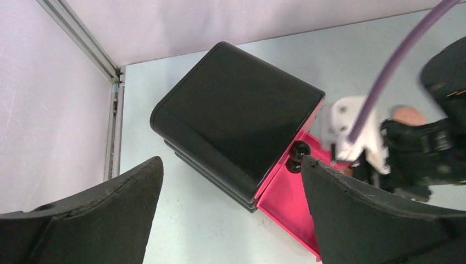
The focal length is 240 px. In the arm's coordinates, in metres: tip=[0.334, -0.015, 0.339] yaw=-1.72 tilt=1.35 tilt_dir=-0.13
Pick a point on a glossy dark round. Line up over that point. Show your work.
Glossy dark round: pixel (297, 154)
Where the gripper would land: (251, 221)
Gap right in the picture ≈ 0.073 m
Gap up in the picture ≈ 0.071 m
Picture right, in the arm's axes = (cos(yaw), sin(yaw)) = (cos(-1.72), sin(-1.72)) = (-0.149, -0.989)
Picture up, in the arm's axes = (-sin(yaw), cos(yaw)) = (0.989, -0.149)
Move = gap right × picture right + gap up × picture up = 0.073 × (-0.149, -0.989) + 0.071 × (0.989, -0.149) = (0.059, -0.083) m
Goal = tip + move = (0.334, -0.015) + (0.059, -0.083) = (0.393, -0.098) m
Distance to move = √(0.059² + (-0.083)²) = 0.102 m
Lined up before the move (within 0.02 m)? 0.102 ≥ 0.02, so no
